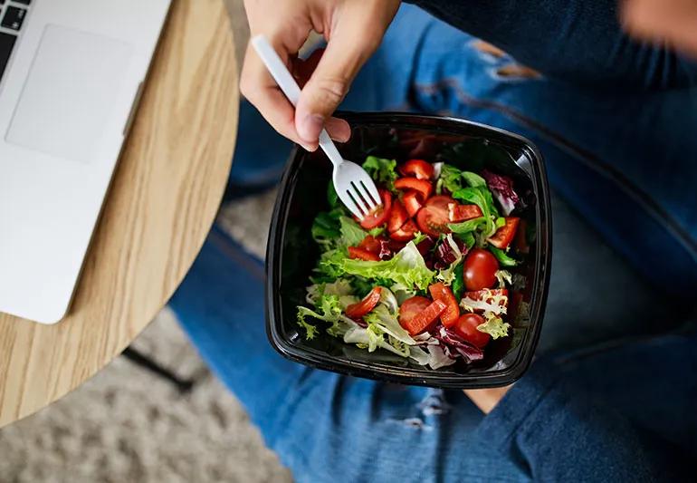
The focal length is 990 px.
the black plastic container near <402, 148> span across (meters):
0.183
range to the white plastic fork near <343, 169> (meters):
0.624
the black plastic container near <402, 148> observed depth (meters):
0.648
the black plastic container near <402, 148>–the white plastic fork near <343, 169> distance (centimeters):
4.8
